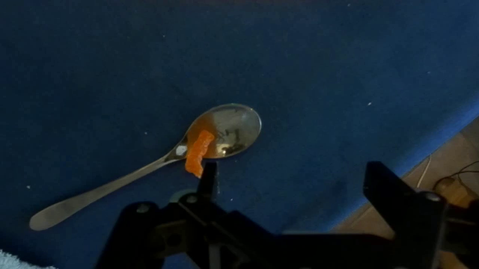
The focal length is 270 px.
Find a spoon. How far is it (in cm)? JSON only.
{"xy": [230, 120], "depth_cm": 18.8}
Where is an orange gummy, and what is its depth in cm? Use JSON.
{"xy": [197, 150], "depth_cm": 18.6}
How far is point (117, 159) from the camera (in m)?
0.193
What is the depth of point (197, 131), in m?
0.188
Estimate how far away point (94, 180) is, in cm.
19.7
